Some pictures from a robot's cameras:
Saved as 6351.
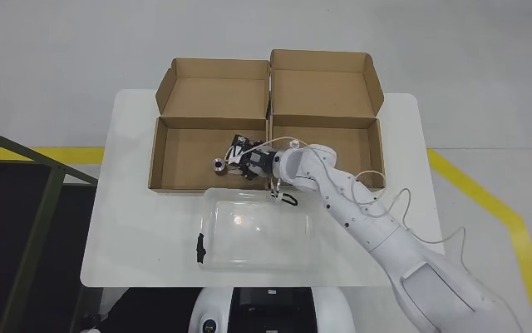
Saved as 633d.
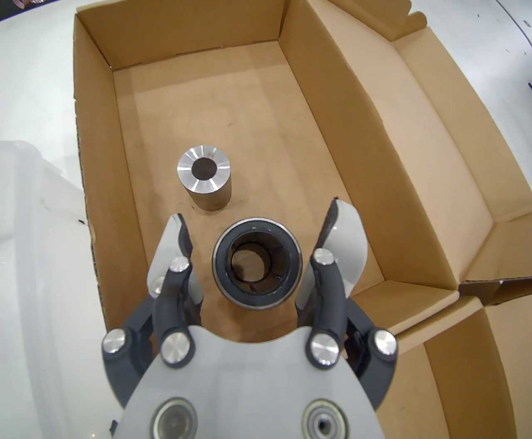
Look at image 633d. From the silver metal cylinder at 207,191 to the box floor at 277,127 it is 11.8 cm.
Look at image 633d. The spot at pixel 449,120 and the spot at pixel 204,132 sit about 32.0 cm from each other.
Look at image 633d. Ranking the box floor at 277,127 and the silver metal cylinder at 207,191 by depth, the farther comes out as the box floor.
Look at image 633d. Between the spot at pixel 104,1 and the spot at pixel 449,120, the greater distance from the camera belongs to the spot at pixel 449,120.
